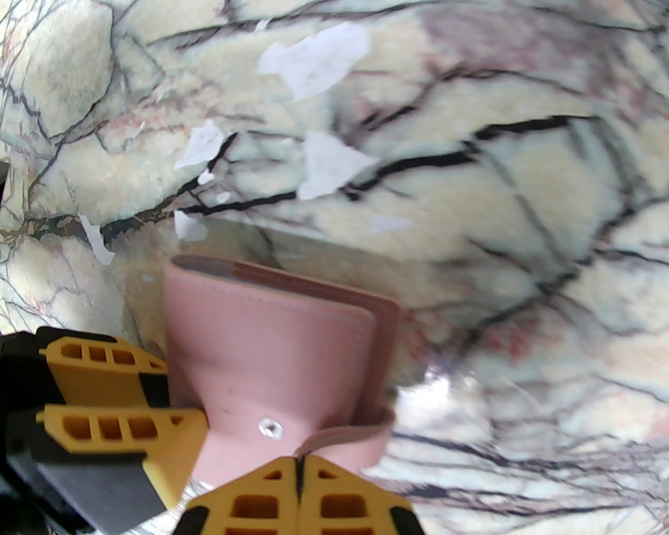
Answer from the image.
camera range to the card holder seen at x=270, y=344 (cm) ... 11
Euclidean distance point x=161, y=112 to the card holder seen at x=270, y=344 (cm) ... 10
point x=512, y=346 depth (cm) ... 10
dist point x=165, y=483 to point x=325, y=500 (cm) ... 6
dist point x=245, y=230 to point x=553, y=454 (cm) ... 16
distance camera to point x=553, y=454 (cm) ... 11
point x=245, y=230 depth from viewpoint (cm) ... 12
